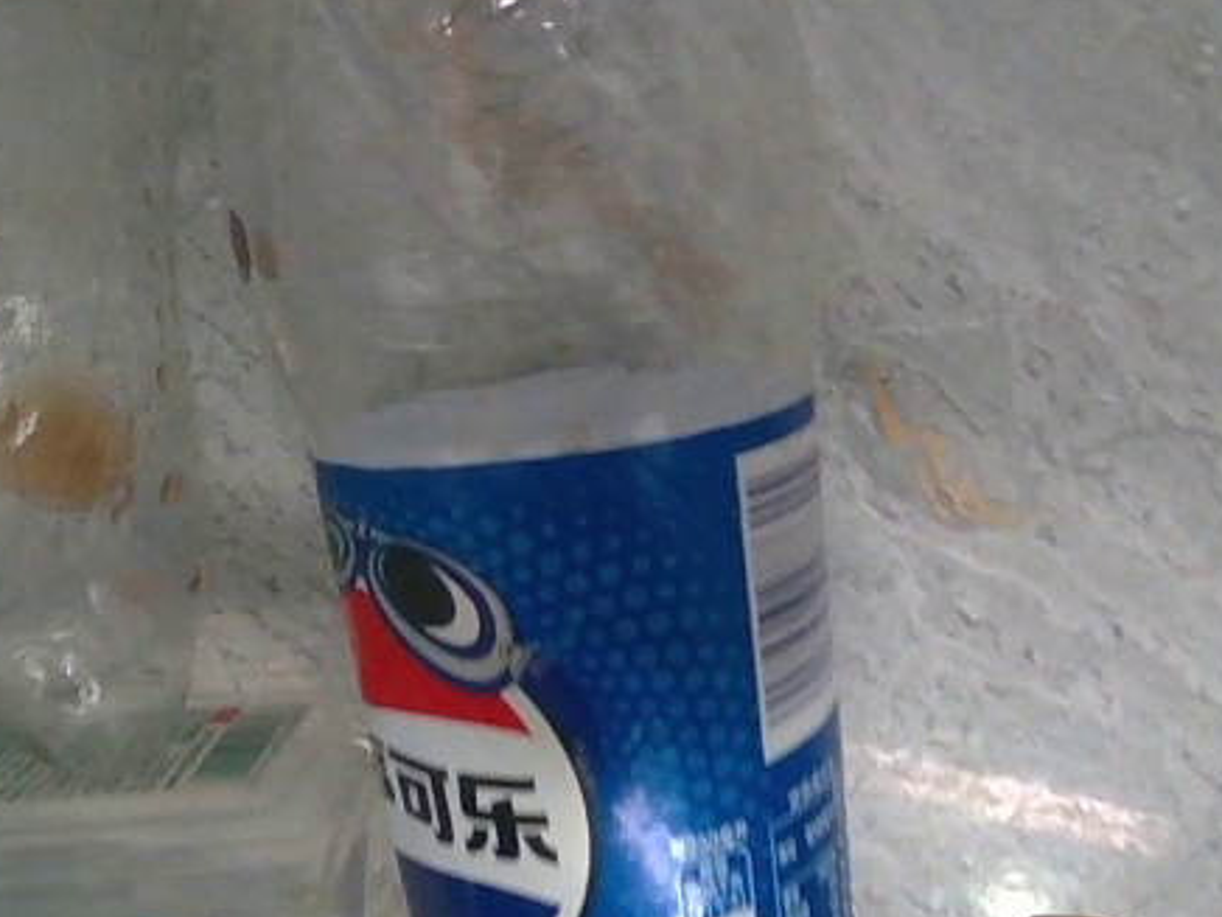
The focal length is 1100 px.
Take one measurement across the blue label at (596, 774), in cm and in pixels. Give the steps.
Physical size ~ 5.1 cm
Edge pixels: (393, 802), (840, 742)
Apparent size = sqrt((840 - 393)**2 + (802 - 742)**2) = 451 px
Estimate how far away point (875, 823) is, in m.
0.18
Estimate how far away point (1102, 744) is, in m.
0.17
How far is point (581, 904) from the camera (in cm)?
11.6
